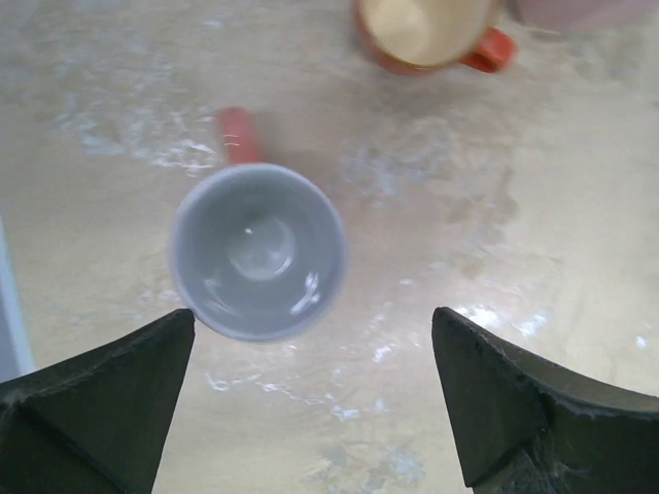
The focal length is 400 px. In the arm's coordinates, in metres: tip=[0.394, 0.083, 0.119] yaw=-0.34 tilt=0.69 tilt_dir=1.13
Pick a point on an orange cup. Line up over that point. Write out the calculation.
Orange cup: at (413, 36)
Going straight down, the gripper lands at: (310, 305)
Error right in the image ≈ 0.062 m
Error up in the image ≈ 0.136 m
Image right, in the arm's axes = (cos(yaw), sin(yaw)) = (cos(-0.34), sin(-0.34)) = (0.943, -0.333)
Image up, in the arm's axes = (-sin(yaw), cos(yaw)) = (0.333, 0.943)
Move = error right * image right + error up * image up = 0.062 * (0.943, -0.333) + 0.136 * (0.333, 0.943) = (0.104, 0.108) m
Target = tip + move = (0.394, 0.083) + (0.104, 0.108) = (0.498, 0.191) m
Distance to move = sqrt(0.104^2 + 0.108^2) = 0.150 m
Lined up before moving (within 0.02 m)? 0.150 >= 0.02, so no
